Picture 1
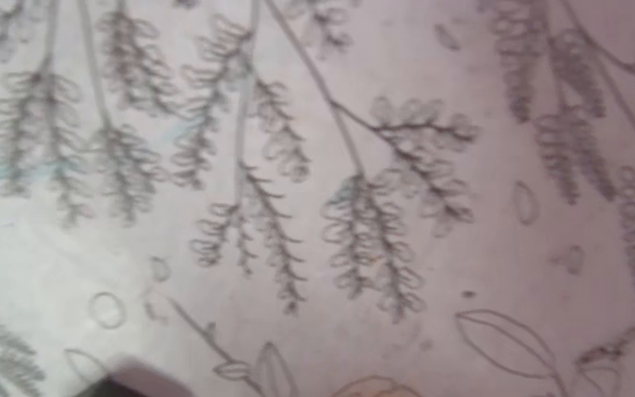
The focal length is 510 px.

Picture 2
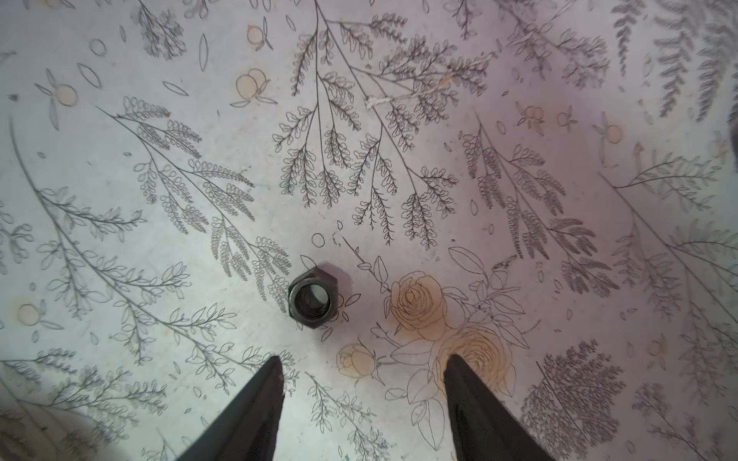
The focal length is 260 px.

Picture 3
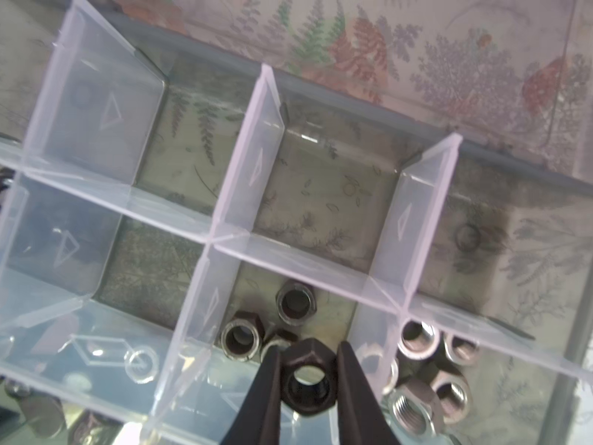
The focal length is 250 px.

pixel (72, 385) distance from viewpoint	9.6 cm.
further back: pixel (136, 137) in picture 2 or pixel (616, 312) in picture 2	Pixel (616, 312) in picture 2.
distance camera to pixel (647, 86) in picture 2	12.6 cm.
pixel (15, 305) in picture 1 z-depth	8.7 cm.
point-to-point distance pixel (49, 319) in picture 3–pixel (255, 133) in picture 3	12.6 cm.
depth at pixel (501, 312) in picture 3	14.0 cm.
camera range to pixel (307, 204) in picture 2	11.8 cm.
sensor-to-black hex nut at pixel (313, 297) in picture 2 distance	12.1 cm.
